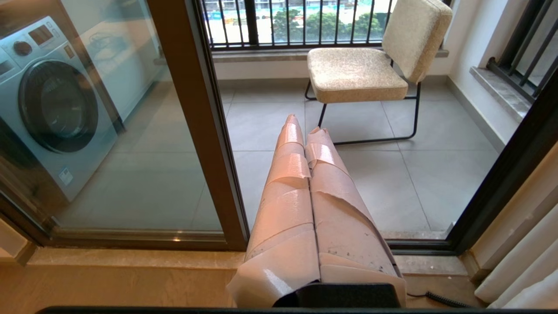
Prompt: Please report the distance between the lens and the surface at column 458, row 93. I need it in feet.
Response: 7

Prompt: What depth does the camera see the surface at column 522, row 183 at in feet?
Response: 3

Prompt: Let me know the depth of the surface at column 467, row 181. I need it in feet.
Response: 5

